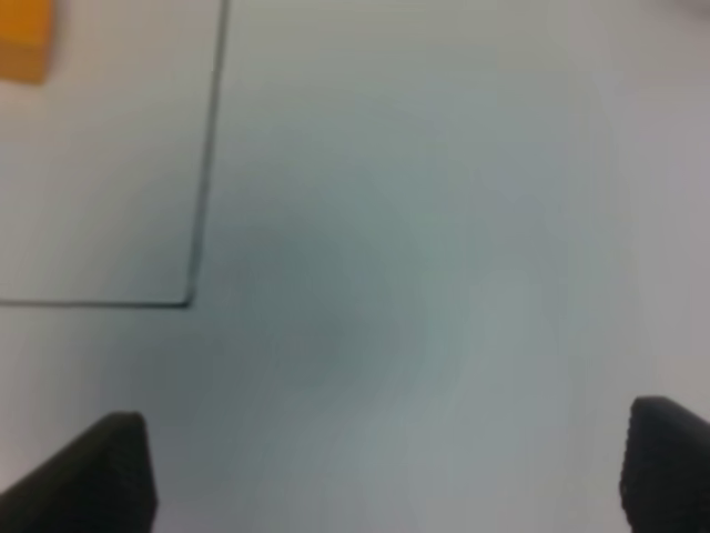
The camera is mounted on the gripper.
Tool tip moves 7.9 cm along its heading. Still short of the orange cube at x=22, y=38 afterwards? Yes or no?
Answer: yes
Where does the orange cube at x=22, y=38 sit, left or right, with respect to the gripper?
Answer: left
